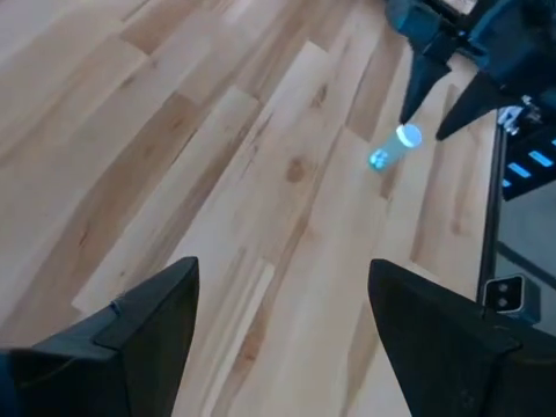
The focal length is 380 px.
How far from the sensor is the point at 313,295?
35.6 cm

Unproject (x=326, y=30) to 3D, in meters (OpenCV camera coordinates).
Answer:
(0.066, -0.248, 0.528)

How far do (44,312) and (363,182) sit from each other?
337 mm

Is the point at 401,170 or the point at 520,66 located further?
the point at 401,170

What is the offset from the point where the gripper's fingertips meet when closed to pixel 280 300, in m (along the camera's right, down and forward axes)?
(-0.002, 0.064, 0.232)

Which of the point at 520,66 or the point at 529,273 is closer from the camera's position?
the point at 520,66

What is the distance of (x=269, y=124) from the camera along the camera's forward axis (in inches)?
16.43

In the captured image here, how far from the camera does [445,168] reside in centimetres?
50.7

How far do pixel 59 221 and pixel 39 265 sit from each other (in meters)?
0.038

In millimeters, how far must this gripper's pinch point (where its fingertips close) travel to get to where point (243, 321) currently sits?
227

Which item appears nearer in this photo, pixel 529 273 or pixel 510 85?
pixel 510 85

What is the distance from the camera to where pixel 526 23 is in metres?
0.311

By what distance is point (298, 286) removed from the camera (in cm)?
35.4

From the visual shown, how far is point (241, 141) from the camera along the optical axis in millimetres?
393

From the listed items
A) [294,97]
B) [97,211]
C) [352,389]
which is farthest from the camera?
[294,97]

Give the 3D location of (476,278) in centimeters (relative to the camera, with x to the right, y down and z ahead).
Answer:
(23.1, 8.2, 44.8)

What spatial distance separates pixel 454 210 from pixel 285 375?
11.97 inches

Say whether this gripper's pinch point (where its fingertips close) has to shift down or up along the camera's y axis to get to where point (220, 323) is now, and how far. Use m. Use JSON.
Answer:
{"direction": "down", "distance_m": 0.077}

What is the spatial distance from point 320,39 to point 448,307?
50.3 cm

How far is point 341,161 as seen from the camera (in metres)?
0.437

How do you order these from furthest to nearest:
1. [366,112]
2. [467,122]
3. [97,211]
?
[366,112]
[467,122]
[97,211]

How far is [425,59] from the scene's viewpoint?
344mm

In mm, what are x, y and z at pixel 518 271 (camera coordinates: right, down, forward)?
(1141, 301, 1832)

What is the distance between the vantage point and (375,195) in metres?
0.438

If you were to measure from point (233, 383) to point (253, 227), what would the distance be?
13.8 centimetres

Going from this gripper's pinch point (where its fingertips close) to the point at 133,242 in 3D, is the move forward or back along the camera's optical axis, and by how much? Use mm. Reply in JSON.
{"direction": "forward", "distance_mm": 199}

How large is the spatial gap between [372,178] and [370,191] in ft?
0.063
